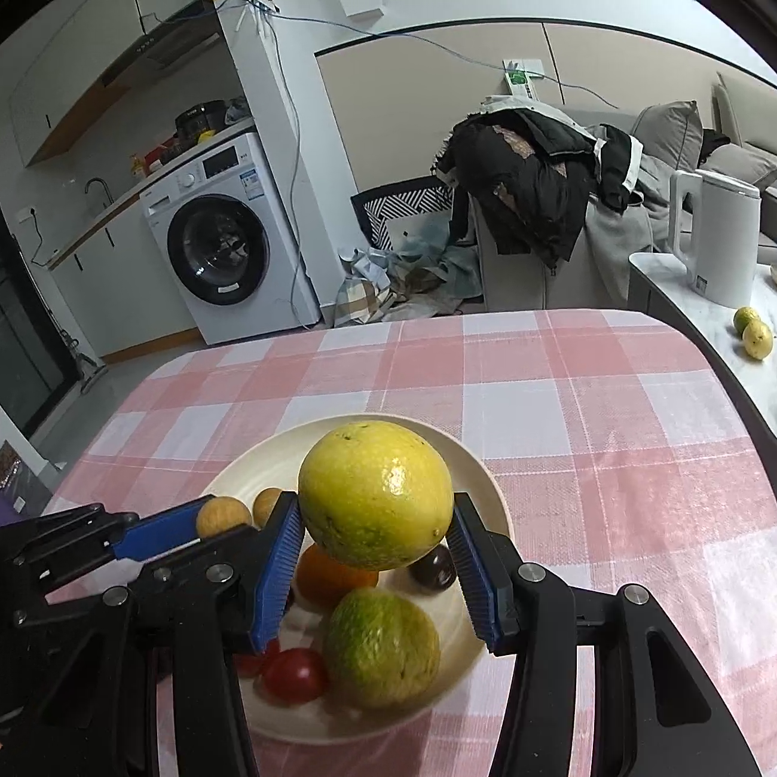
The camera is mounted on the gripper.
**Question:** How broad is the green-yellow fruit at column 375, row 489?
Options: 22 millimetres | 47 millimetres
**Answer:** 47 millimetres

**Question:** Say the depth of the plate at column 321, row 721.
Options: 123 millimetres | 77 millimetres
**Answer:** 123 millimetres

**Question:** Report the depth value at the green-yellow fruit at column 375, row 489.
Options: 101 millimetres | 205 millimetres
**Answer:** 101 millimetres

